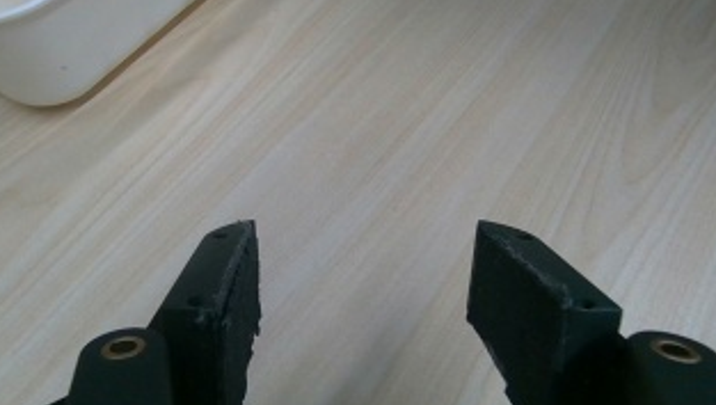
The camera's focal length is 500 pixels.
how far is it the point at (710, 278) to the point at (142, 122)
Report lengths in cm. 21.8 cm
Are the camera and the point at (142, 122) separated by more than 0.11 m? yep
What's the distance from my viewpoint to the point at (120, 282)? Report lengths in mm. 161 mm
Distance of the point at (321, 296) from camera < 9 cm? nope
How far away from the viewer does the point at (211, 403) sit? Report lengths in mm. 70 mm
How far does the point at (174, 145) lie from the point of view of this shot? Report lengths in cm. 19.3 cm
